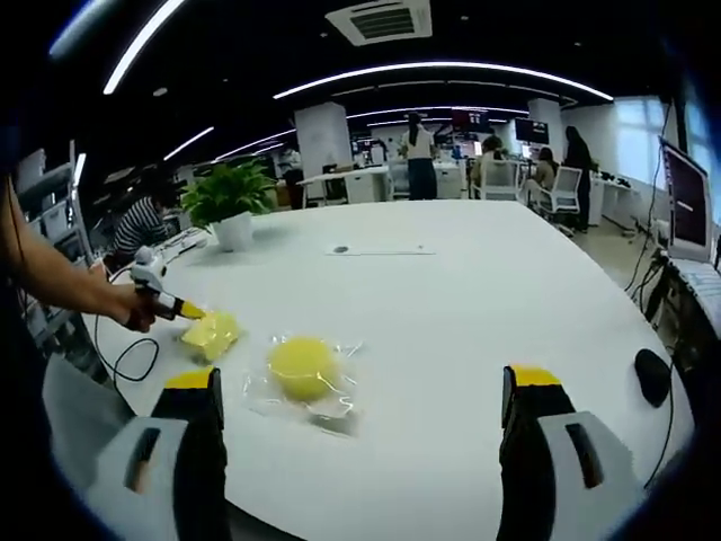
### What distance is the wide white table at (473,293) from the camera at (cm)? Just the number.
39.0

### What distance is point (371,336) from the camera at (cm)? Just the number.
33.7

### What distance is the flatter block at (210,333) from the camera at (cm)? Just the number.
31.6

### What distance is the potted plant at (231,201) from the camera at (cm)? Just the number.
70.8

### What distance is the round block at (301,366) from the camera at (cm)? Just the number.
25.0

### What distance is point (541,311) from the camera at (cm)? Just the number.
30.8

